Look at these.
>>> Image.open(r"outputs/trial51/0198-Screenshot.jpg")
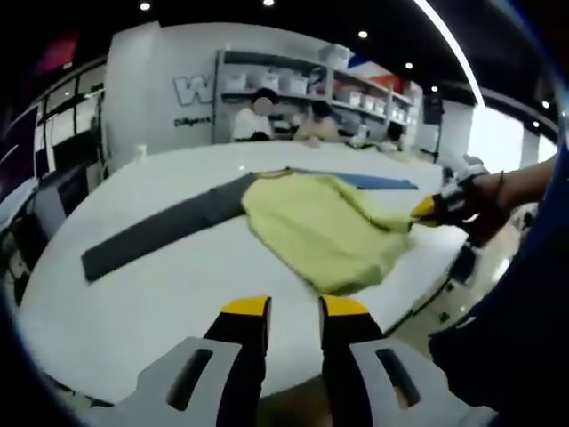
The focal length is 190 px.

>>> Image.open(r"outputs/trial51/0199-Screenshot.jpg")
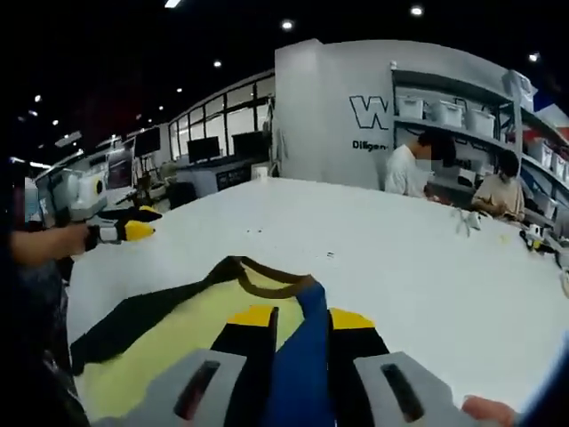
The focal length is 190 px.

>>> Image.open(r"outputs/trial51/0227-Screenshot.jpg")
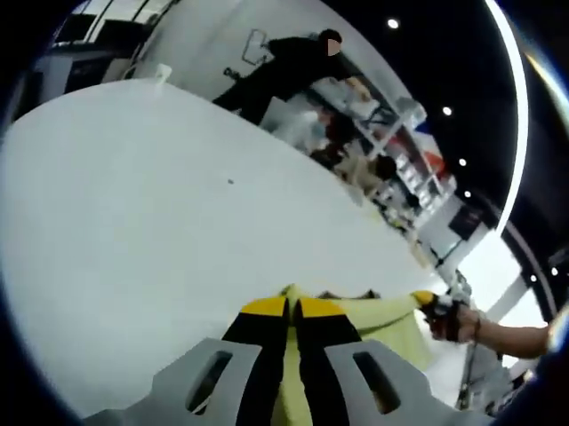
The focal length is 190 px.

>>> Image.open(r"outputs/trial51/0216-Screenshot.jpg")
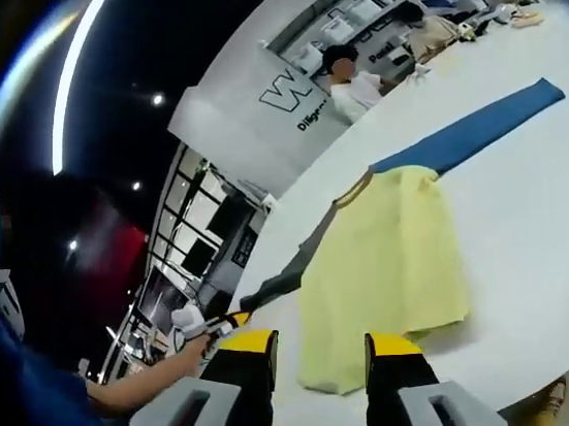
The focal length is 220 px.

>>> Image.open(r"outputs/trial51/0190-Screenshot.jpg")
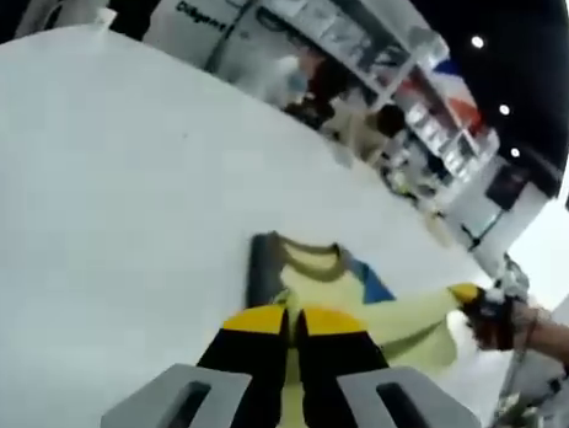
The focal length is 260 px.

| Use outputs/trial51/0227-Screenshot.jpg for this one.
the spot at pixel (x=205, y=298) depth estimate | 0.10 m. |
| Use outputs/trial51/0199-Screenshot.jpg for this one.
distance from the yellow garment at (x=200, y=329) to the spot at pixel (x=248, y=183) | 0.92 m. |
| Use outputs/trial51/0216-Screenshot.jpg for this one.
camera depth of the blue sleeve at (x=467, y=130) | 0.25 m. |
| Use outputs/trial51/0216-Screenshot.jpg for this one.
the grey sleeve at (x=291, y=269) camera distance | 0.52 m. |
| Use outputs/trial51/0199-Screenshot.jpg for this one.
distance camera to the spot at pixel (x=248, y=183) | 1.05 m. |
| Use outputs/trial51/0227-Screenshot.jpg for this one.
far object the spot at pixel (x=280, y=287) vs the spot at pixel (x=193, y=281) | The spot at pixel (x=280, y=287). |
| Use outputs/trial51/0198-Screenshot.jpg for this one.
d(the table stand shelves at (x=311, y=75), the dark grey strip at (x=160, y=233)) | 3.43 m. |
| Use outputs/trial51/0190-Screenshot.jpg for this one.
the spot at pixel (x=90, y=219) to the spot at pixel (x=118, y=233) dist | 0.02 m. |
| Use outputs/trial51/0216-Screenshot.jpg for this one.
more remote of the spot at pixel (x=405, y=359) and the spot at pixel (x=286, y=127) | The spot at pixel (x=286, y=127). |
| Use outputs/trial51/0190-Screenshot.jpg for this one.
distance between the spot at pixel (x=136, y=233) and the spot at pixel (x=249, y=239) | 0.08 m. |
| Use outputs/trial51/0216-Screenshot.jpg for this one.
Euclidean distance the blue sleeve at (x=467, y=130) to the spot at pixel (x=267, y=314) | 0.57 m. |
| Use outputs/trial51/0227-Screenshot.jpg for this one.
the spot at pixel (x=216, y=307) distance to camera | 0.10 m. |
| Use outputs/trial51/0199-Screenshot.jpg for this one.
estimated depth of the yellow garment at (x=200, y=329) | 0.21 m. |
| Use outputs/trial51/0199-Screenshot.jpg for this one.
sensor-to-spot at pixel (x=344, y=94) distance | 2.06 m. |
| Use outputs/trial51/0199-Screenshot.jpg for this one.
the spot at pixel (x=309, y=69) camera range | 2.02 m. |
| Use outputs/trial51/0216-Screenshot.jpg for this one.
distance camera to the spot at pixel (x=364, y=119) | 0.96 m. |
